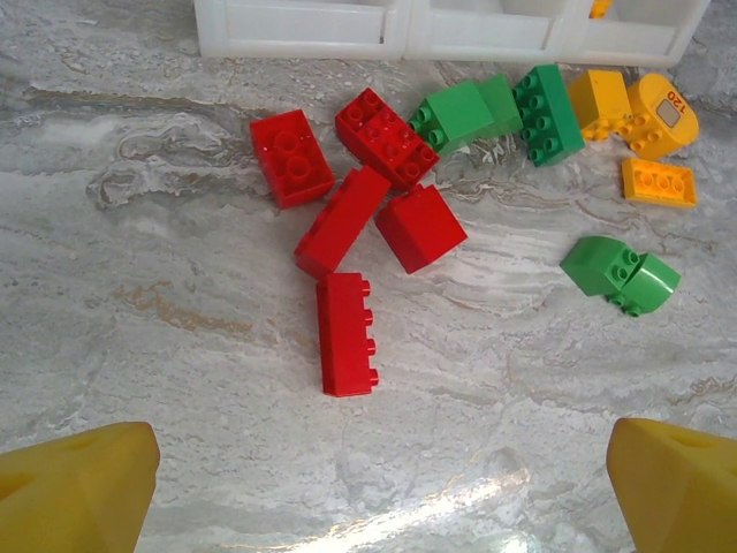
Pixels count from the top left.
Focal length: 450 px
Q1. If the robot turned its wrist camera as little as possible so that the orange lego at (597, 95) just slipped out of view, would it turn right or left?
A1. Left

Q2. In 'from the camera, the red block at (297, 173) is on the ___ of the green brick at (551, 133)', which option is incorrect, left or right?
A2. Right

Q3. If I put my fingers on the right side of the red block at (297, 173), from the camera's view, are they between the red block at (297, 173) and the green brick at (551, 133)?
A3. Yes

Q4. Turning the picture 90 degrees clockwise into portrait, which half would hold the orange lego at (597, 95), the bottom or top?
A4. Bottom

